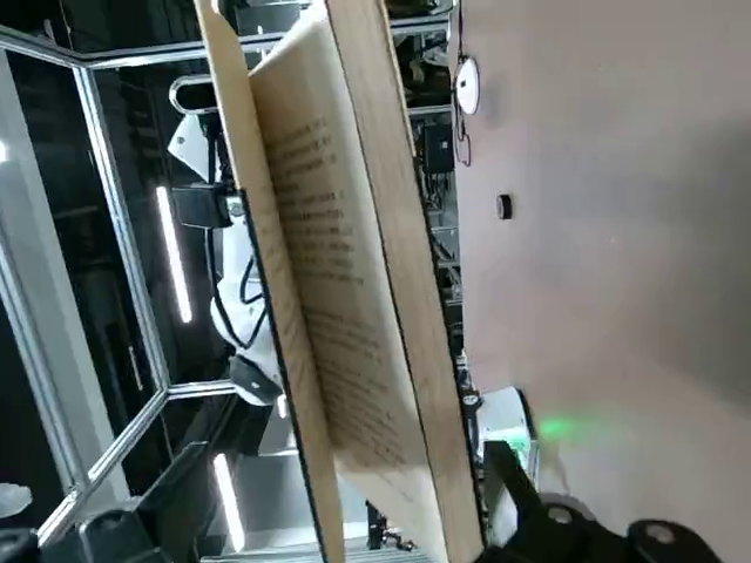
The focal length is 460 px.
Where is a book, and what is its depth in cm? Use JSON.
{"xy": [317, 123], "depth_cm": 14.4}
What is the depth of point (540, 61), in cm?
75.9
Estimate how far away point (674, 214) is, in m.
0.463
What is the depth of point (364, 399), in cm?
17.6
